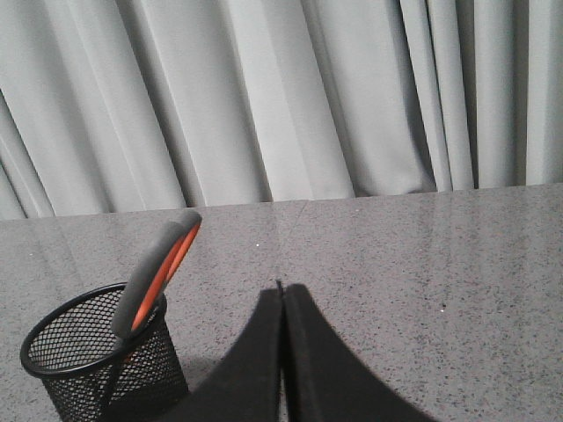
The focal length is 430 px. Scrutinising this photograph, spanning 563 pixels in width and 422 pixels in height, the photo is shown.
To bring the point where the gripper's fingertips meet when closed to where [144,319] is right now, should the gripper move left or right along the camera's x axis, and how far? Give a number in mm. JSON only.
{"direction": "left", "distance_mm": 77}

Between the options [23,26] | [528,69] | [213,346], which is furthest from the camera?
[23,26]

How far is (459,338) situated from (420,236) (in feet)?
0.552

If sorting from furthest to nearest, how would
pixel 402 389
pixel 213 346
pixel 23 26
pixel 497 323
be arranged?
pixel 23 26
pixel 213 346
pixel 497 323
pixel 402 389

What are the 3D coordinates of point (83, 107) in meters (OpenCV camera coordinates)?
(-0.344, -0.161, 0.742)

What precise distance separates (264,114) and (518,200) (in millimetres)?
354

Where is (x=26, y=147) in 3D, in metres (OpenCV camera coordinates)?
(-0.450, -0.095, 0.759)

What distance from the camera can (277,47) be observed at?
1.889 feet

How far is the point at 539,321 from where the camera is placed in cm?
33.7

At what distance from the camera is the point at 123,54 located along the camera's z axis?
0.653 metres

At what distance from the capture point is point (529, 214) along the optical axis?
0.491 m

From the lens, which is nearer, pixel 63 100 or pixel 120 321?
pixel 120 321

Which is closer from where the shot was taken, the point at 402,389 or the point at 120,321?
the point at 120,321

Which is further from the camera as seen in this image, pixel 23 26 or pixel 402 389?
pixel 23 26

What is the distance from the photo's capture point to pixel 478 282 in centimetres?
39.5

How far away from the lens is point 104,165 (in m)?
0.774

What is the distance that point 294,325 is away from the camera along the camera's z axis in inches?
3.52

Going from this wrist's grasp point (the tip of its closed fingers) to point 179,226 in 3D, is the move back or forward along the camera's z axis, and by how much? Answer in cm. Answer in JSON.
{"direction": "forward", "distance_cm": 11.1}

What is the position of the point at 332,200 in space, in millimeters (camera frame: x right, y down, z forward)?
(70, -1, 628)

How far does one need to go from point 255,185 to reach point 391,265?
312mm

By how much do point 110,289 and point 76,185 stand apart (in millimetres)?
524

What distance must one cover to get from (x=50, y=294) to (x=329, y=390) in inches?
21.61

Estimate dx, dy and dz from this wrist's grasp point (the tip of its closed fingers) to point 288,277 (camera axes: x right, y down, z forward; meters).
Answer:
(0.004, 0.049, 0.344)

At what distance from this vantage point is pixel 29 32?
0.684 metres

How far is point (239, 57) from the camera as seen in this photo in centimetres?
62.9

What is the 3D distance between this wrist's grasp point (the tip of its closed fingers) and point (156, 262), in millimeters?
113

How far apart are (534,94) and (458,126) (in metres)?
0.093
